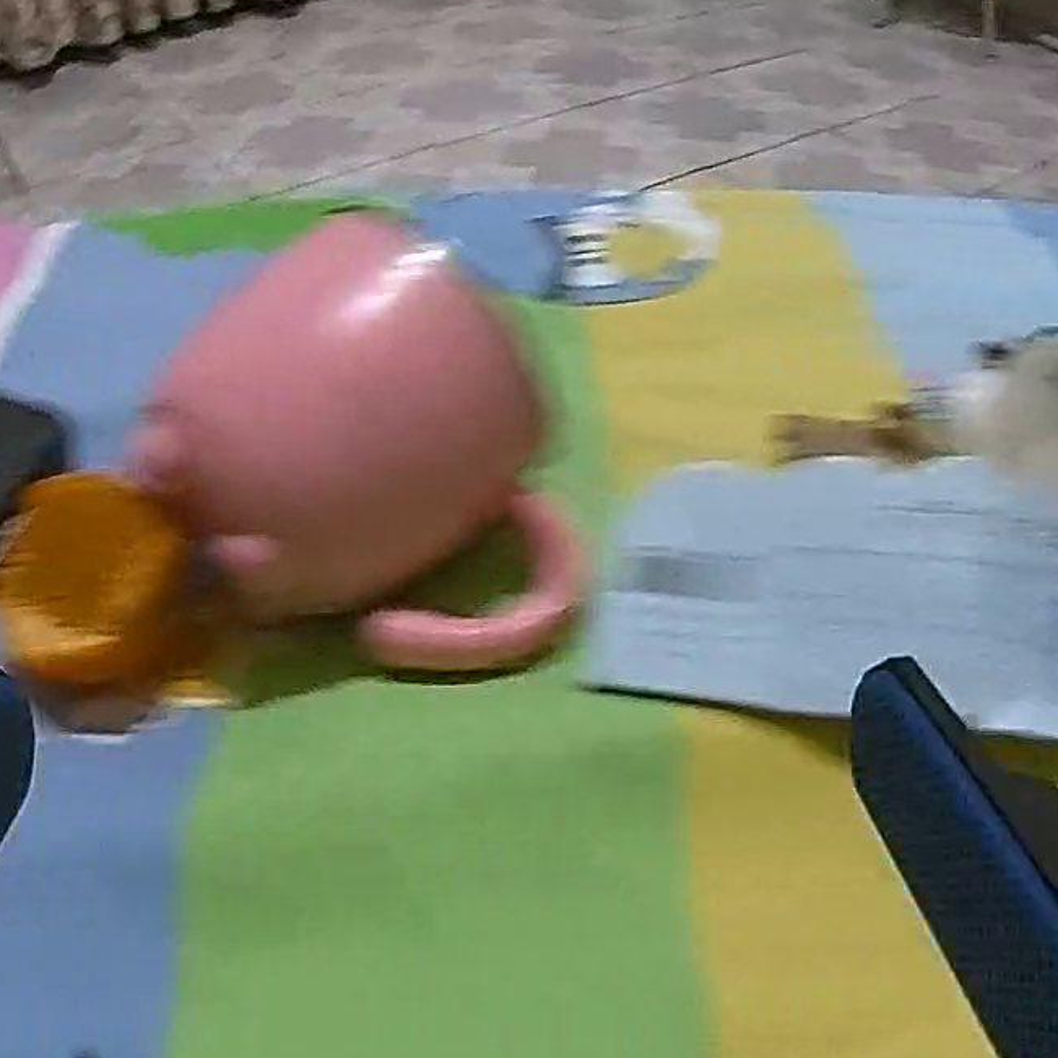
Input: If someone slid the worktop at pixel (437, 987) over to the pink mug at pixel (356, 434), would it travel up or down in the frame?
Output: up
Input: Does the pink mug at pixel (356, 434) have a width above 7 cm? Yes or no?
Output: yes
